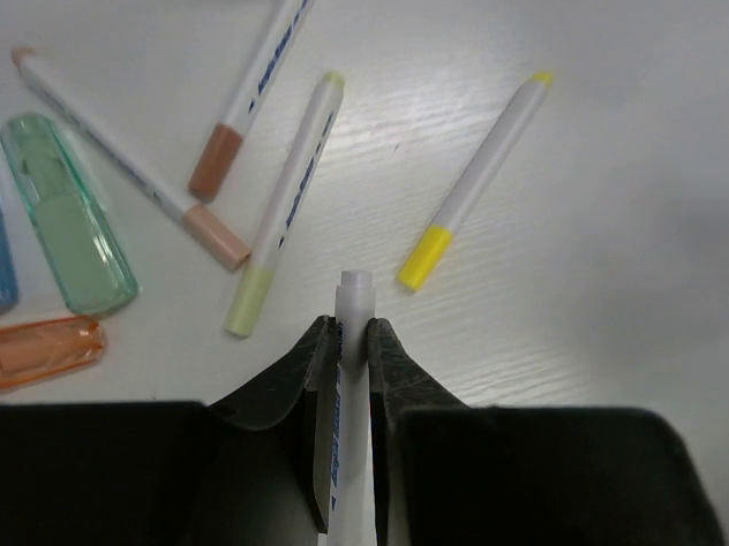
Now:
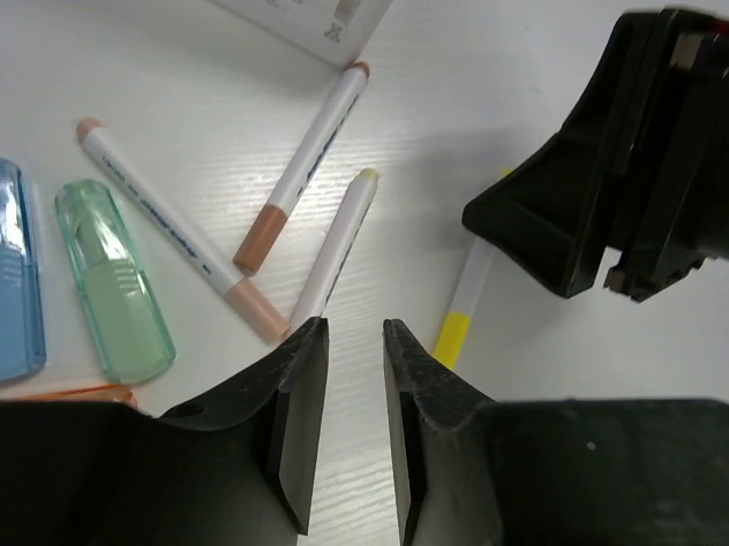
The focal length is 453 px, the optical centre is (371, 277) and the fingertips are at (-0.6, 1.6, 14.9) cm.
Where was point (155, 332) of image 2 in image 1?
[111, 264]
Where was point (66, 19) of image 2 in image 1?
out of view
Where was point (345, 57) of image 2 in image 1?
out of view
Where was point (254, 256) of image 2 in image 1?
[206, 180]
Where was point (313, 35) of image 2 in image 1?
out of view
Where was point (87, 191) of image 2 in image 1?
[29, 125]
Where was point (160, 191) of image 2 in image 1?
[103, 119]
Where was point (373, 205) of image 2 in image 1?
[341, 115]
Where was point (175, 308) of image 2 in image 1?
[134, 238]
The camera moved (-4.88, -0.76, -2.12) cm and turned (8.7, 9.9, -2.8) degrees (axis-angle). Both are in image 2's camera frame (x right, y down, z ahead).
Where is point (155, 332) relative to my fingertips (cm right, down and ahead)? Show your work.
In image 1: (111, 264)
Lens distortion: small
Corrected for the turn = (111, 264) rotated by (-8.7, -9.9, 2.8) degrees = (-8, 319)
Disparity in x = -8 - 155 = -163 px
Pixels from centre = -8 - 371 = -379 px
Depth = (focal length × move right - pixels from centre × move ahead) / disparity = (453 × (-4.88) - (-379) × (-2.12)) / (-163) = (-2210.64 - 803.48) / (-163) = -3014.12 / (-163) = 18.5 cm
Right of the camera = (x - centre x) × depth / focal length = (155 - 371) × 18.5 / 453 = -8.8 cm
Down from the camera = (y - centre y) × depth / focal length = (332 - 277) × 18.5 / 453 = 2.2 cm
From the fingertips = (right, down, depth) - fingertips = (-8.8, 2.2, 18.5) - (-0.6, 1.6, 14.9) = (-8.2, 0.6, 3.6) cm
Between the fingers? no
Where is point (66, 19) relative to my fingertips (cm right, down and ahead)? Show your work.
In image 1: out of view, so can't triangulate
Estimated depth ≈ 19.5 cm
Right of the camera ≈ -13.3 cm
Down from the camera ≈ -11.3 cm
From the fingertips = (right, down, depth) - fingertips = (-13.3, -11.3, 19.5) - (-0.6, 1.6, 14.9) = (-12.7, -12.9, 4.6) cm
Between the fingers? no
